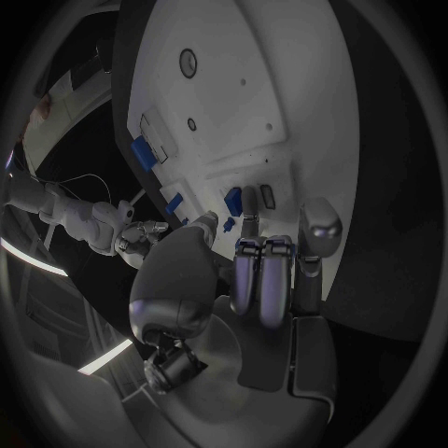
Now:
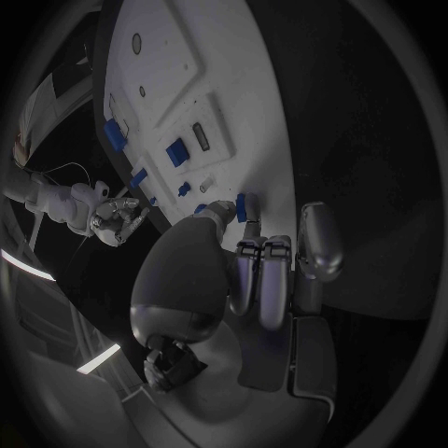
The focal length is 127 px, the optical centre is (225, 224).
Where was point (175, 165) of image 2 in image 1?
[233, 214]
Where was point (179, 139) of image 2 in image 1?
[238, 189]
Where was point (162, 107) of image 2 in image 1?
[221, 152]
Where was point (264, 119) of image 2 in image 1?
[334, 202]
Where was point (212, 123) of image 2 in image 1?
[285, 192]
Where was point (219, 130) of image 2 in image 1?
[291, 200]
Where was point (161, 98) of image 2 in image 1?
[220, 142]
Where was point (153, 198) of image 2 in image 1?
[186, 220]
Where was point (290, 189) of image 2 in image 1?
[337, 251]
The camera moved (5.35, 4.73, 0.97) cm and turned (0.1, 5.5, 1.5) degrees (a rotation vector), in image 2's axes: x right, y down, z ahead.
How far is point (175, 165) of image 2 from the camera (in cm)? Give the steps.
In image 1: (233, 214)
Lens distortion: too large to triangulate
Estimated depth ≈ 13.7 cm
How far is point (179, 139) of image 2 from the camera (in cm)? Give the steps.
In image 1: (238, 189)
Lens distortion: too large to triangulate
Estimated depth ≈ 12.7 cm
